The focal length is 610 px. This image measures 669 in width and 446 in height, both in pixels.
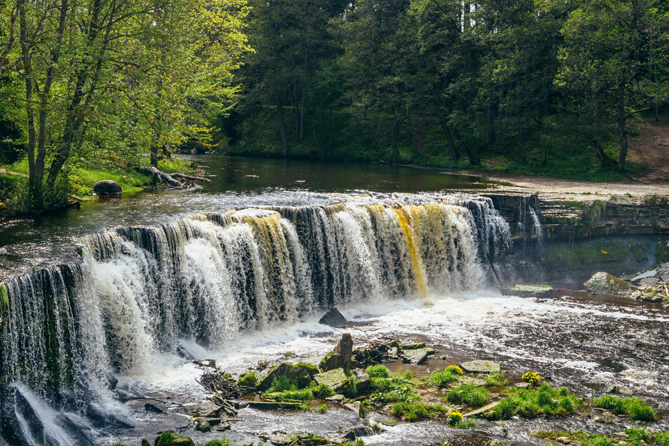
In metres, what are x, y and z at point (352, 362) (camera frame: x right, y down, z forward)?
(0.44, 3.36, 14.52)

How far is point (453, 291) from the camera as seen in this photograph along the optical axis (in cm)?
2264

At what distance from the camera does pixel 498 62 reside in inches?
1475

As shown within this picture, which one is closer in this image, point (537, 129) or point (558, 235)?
point (558, 235)

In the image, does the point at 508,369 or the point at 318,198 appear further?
the point at 318,198

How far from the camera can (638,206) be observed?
2445 cm

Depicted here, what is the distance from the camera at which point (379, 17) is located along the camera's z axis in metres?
46.5

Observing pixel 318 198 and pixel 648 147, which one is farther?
pixel 648 147

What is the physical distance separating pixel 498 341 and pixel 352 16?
38.6 meters

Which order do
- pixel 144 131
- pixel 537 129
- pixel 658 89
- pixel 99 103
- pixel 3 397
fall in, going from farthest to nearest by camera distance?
pixel 537 129 → pixel 658 89 → pixel 144 131 → pixel 99 103 → pixel 3 397

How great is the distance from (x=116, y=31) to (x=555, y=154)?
28.8m

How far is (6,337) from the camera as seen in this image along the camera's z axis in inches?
457

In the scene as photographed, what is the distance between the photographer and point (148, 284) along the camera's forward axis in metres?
15.6

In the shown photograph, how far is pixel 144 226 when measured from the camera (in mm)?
16863

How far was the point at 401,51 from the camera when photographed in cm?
4410

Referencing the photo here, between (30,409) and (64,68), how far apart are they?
1209 cm

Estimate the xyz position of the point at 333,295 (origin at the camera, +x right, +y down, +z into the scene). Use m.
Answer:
(-0.02, 2.43, 20.25)

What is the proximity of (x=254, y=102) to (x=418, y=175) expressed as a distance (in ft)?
70.1

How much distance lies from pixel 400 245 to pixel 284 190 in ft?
27.2

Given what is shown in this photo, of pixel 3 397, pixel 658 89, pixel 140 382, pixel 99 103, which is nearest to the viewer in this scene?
pixel 3 397

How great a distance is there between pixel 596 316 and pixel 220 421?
12.6m

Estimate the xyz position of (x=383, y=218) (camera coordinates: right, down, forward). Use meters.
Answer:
(1.76, -0.14, 21.88)

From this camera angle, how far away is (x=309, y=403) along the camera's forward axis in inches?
489
